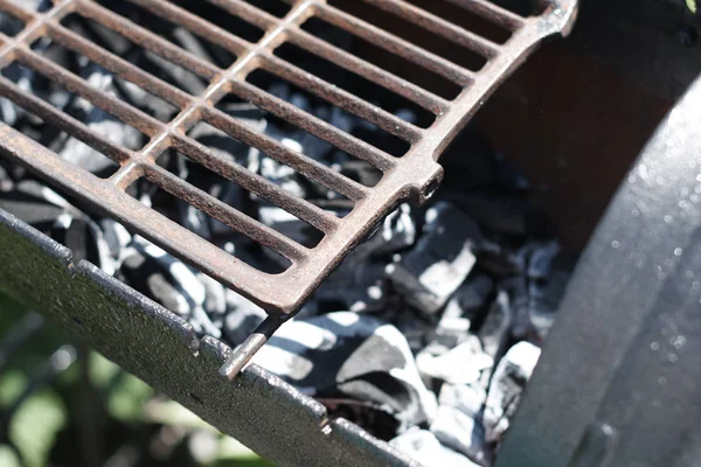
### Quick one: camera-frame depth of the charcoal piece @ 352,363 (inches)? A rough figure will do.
23 inches

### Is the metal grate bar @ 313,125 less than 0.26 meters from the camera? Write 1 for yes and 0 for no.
0

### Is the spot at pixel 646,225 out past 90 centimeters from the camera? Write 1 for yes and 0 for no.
0

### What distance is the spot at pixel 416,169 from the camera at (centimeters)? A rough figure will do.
55 centimeters

